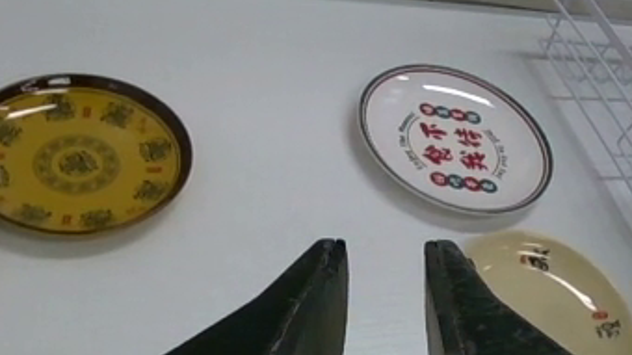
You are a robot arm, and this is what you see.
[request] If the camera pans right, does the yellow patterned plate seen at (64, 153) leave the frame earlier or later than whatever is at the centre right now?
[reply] Earlier
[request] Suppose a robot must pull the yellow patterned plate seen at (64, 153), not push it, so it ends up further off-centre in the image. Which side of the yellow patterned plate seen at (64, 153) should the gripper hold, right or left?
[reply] Left
